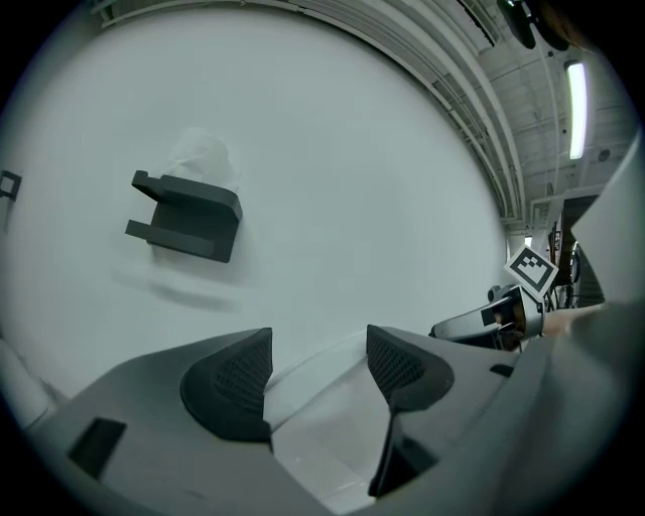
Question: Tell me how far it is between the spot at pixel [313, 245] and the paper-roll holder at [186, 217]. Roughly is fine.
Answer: 25 cm.

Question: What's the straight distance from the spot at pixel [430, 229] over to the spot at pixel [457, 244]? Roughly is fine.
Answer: 28 cm.

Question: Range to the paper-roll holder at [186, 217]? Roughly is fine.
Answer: 22 cm.

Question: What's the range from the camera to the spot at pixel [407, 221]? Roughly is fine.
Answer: 43 cm.

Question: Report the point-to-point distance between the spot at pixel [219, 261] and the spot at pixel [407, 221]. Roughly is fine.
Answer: 51 cm.

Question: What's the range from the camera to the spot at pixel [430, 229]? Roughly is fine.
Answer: 49 cm.

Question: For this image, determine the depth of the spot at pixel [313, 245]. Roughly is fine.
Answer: 31 cm.

